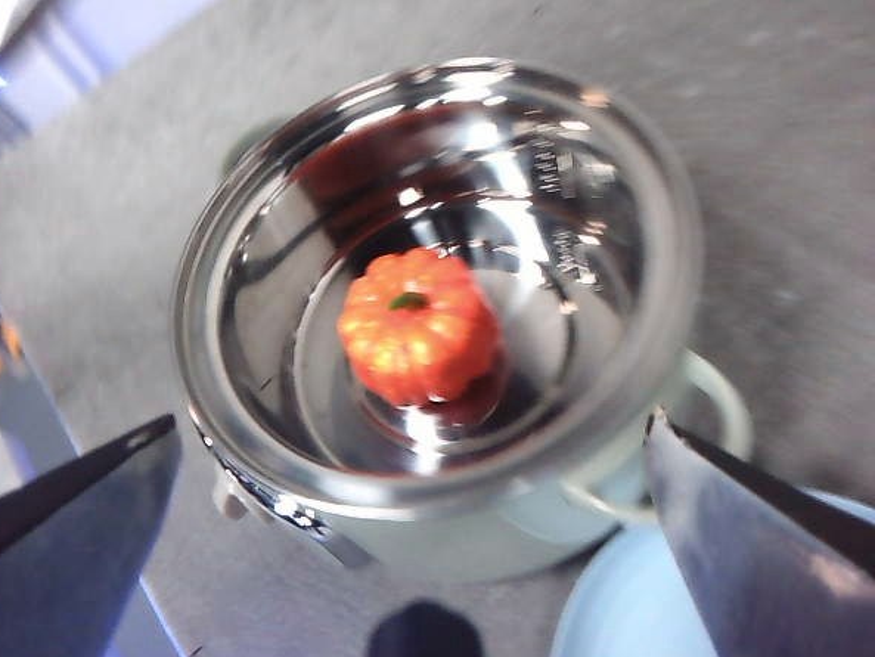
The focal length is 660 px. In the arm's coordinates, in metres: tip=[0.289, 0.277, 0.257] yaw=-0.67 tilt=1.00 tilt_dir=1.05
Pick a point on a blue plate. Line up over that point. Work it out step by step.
Blue plate: at (630, 607)
Where the gripper would land: (519, 633)
Error right in the image ≈ 0.053 m
Error up in the image ≈ 0.009 m
Image right, in the arm's axes = (cos(yaw), sin(yaw)) = (cos(-0.67), sin(-0.67)) = (0.784, -0.621)
Image up, in the arm's axes = (-sin(yaw), cos(yaw)) = (0.621, 0.784)
Move = error right × image right + error up × image up = 0.053 × (0.784, -0.621) + 0.009 × (0.621, 0.784) = (0.047, -0.026) m
Goal = tip + move = (0.289, 0.277) + (0.047, -0.026) = (0.336, 0.251) m
Distance to move = √(0.047² + (-0.026)²) = 0.054 m
Lined up before moving (within 0.02 m)? 0.054 ≥ 0.02, so no
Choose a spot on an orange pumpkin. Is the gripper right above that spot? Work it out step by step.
Orange pumpkin: at (418, 324)
Where the gripper would land: (519, 633)
Error right in the image ≈ -0.027 m
Error up in the image ≈ 0.114 m
Image right, in the arm's axes = (cos(yaw), sin(yaw)) = (cos(-0.67), sin(-0.67)) = (0.784, -0.621)
Image up, in the arm's axes = (-sin(yaw), cos(yaw)) = (0.621, 0.784)
Move = error right × image right + error up × image up = -0.027 × (0.784, -0.621) + 0.114 × (0.621, 0.784) = (0.050, 0.106) m
Goal = tip + move = (0.289, 0.277) + (0.050, 0.106) = (0.339, 0.383) m
Distance to move = √(0.050² + 0.106²) = 0.117 m
Lined up (within 0.02 m)? 0.117 ≥ 0.02, so no
